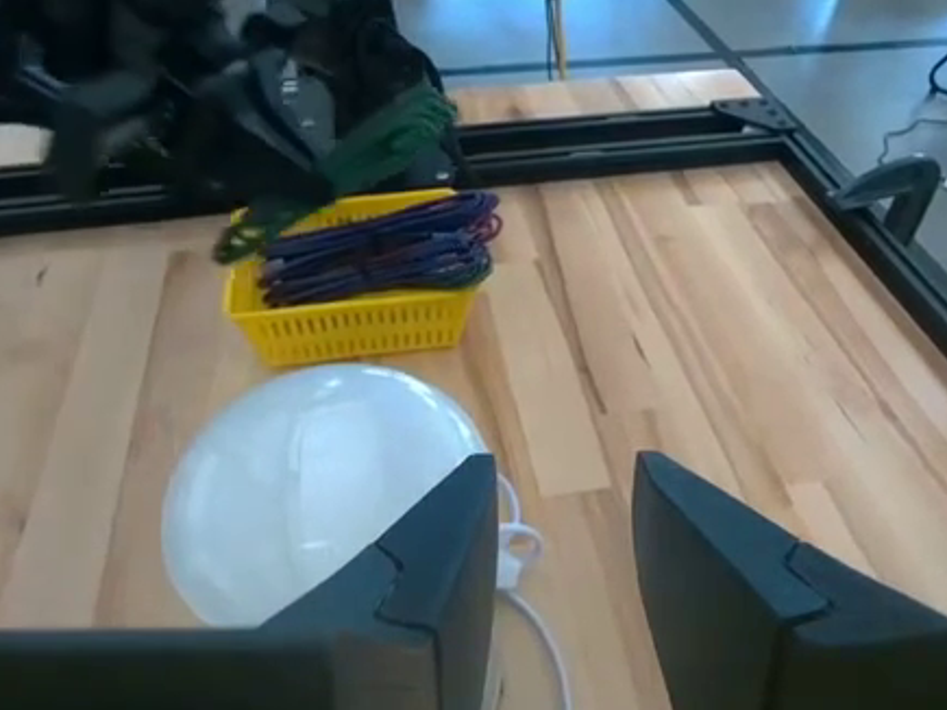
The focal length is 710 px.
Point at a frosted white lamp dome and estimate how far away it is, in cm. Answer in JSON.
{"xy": [314, 462], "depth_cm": 20.4}
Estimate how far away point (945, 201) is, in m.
2.146
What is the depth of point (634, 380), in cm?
45.6
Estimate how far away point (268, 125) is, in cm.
34.9
